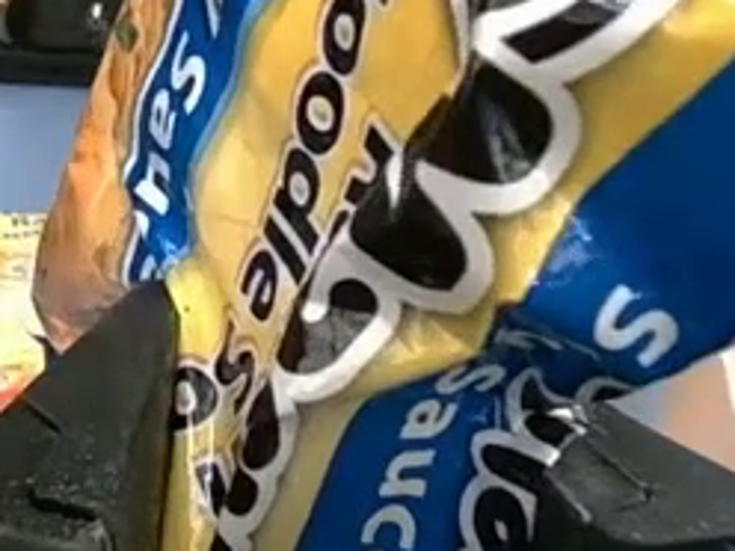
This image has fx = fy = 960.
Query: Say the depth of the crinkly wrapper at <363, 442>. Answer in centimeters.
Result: 7.2 centimeters.
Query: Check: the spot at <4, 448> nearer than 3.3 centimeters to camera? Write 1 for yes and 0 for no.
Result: 0
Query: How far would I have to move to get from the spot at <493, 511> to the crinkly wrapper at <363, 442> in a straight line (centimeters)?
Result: 1.1 centimeters.
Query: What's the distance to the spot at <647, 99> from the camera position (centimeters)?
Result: 6.1 centimeters.
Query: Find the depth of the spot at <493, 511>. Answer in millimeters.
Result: 76 millimeters.
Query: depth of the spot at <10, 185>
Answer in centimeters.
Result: 43.9 centimeters.
